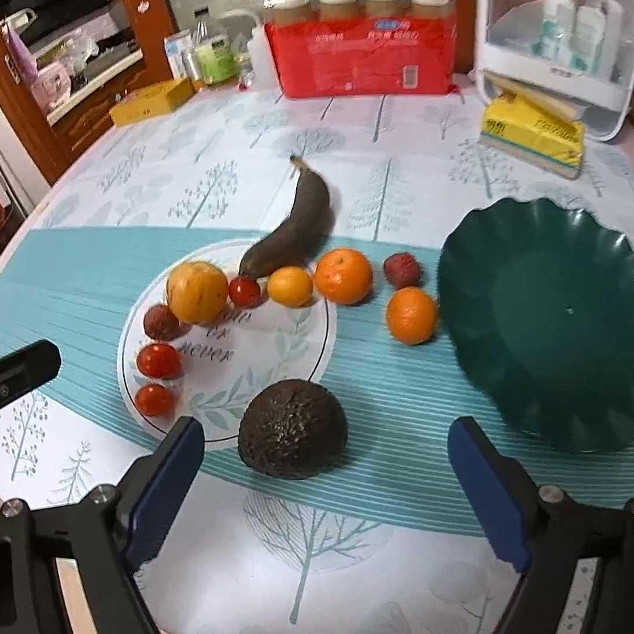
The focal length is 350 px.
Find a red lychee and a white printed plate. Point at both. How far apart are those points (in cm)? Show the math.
Red lychee: pixel (402, 269), depth ≈ 26.3 cm
White printed plate: pixel (266, 353), depth ≈ 26.9 cm
Offset across the image ≈ 12.3 cm
Depth offset = 26.9 − 26.3 = 0.6 cm
Total distance = √(offset across the image² + depth offset²) = √(12.3² + 0.6²) = 12.3 cm
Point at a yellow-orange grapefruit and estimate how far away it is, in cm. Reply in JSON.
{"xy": [197, 291], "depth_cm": 25.4}
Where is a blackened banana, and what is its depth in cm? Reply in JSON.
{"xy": [296, 227], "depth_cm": 29.2}
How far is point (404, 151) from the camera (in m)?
0.386
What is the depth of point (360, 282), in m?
0.261
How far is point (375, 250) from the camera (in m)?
0.309
